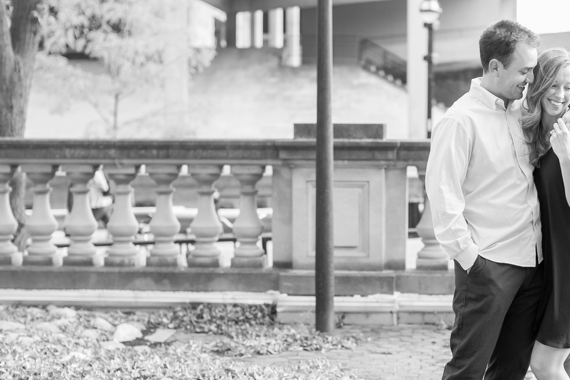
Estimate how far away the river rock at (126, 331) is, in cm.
698.0
